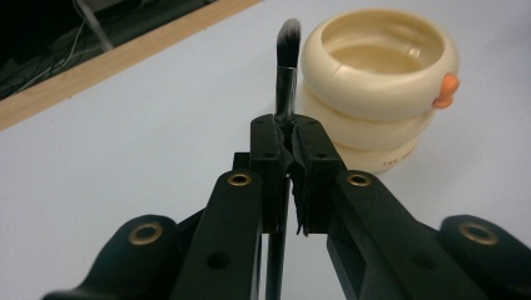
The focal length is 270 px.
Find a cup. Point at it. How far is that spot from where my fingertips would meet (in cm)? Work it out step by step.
Where the fingertips would meet: at (289, 155), depth ≈ 11.2 cm
Cup: at (376, 94), depth ≈ 16.4 cm
Forward = object depth − fingertip depth = 16.4 − 11.2 = 5.2 cm
Right of the fingertips ≈ 5.7 cm
Down from the fingertips ≈ -3.6 cm
Straight-line distance = √(forward² + right² + down²) = √(5.2² + 5.7² + (-3.6)²) = 8.5 cm
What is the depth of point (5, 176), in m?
0.26
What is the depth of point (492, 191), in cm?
21.4
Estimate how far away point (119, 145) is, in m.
0.28
